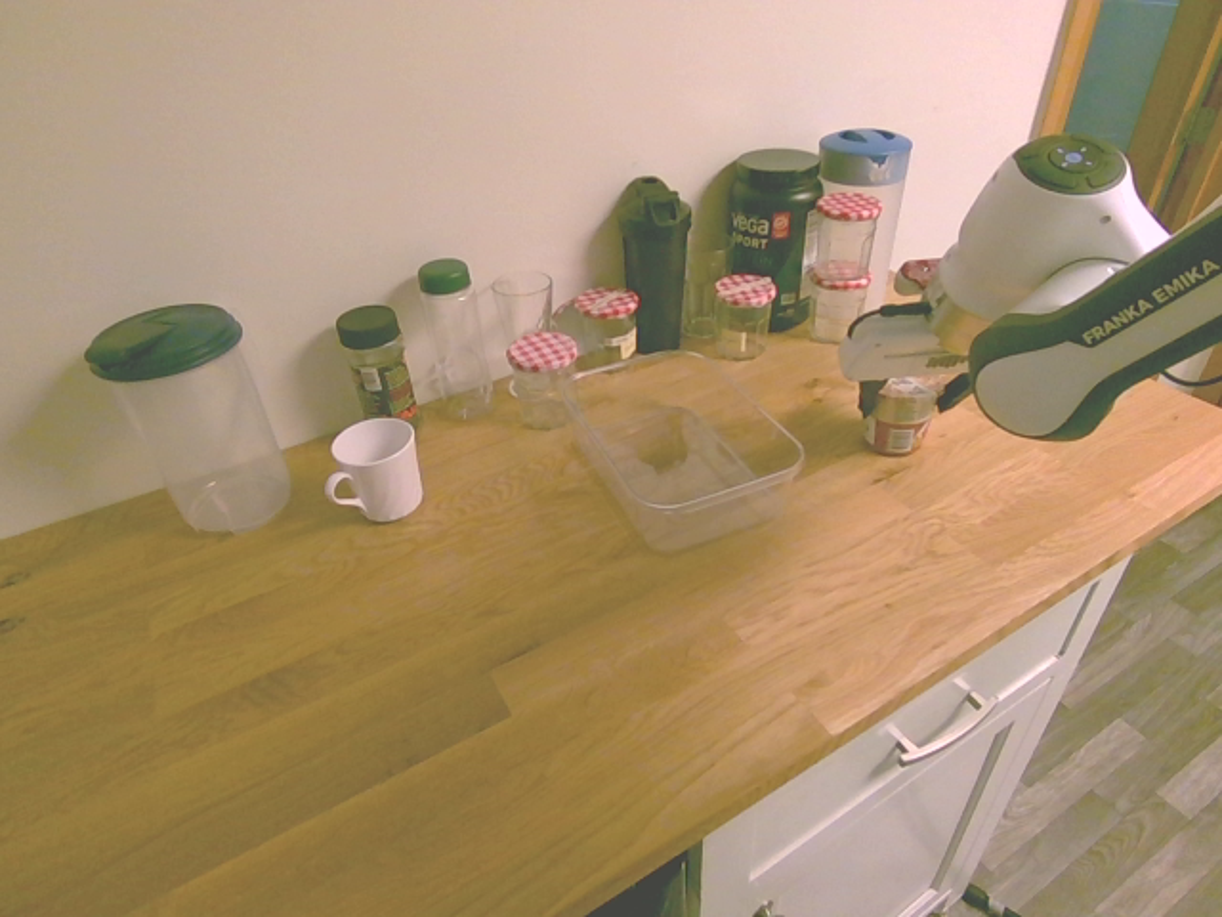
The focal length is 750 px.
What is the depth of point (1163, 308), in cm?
41.9
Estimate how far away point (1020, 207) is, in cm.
52.5
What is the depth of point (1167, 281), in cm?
41.0
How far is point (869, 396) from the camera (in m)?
0.77
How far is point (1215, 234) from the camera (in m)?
0.38
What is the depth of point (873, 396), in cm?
77.4
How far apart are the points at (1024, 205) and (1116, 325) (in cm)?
12.7
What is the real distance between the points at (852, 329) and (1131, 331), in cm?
25.7
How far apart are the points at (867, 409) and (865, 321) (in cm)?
15.8
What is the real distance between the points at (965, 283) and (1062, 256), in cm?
7.4
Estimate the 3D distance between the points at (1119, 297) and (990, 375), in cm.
10.0
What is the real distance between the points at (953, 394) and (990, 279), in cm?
23.7
